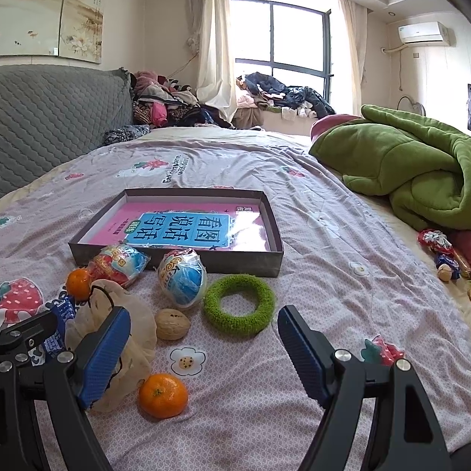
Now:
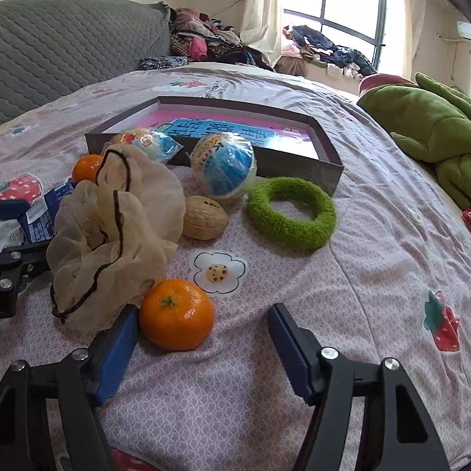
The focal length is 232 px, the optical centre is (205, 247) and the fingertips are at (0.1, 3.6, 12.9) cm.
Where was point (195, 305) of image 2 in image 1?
[175, 391]
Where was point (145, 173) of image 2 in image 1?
[124, 304]
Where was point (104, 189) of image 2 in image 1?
[96, 313]
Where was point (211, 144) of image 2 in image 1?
[170, 267]
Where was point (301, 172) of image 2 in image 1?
[248, 263]
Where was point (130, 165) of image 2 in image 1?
[112, 298]
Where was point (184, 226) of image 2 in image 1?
[158, 335]
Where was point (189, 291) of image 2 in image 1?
[169, 382]
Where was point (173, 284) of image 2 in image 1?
[158, 378]
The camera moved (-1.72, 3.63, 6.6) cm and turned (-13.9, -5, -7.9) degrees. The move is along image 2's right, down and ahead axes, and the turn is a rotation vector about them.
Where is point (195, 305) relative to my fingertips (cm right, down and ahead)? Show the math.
Same point in image 1: (175, 391)
Lens distortion: too large to triangulate
Depth by eye ≈ 10.5 cm
Right of the camera = (x − centre x) × depth / focal length = (195 − 205) × 10.5 / 232 = -0.5 cm
Down from the camera = (y − centre y) × depth / focal length = (305 − 247) × 10.5 / 232 = 2.6 cm
Offset = (right, down, depth) − fingertips = (-0.5, 2.6, 10.5) − (0.1, 3.6, 12.9) = (-0.6, -1.0, -2.4) cm
Between the fingers? maybe
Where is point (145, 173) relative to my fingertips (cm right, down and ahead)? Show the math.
Same point in image 1: (124, 304)
Lens distortion: too large to triangulate
Depth by eye ≈ 12.2 cm
Right of the camera ≈ -3.4 cm
Down from the camera ≈ -4.2 cm
Offset = (right, down, depth) − fingertips = (-3.4, -4.2, 12.2) − (0.1, 3.6, 12.9) = (-3.5, -7.8, -0.7) cm
Between the fingers? no
